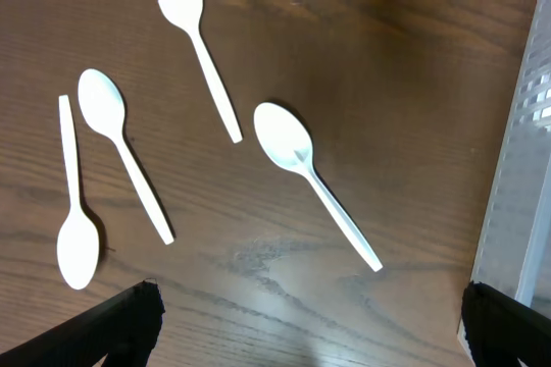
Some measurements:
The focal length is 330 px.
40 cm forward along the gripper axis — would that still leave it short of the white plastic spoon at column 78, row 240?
Nope

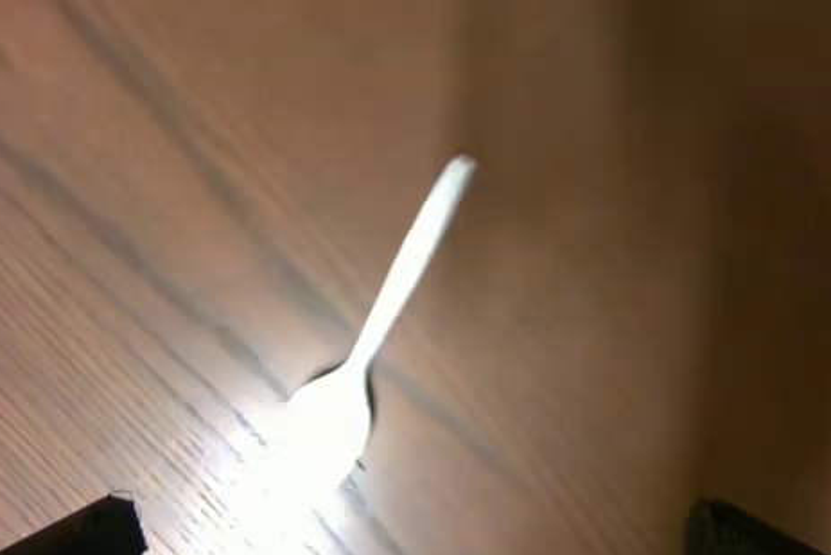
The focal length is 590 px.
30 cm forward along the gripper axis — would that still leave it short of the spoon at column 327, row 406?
Nope

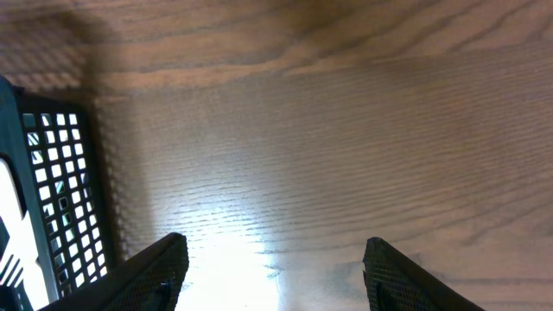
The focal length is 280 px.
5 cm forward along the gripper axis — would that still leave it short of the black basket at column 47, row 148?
Yep

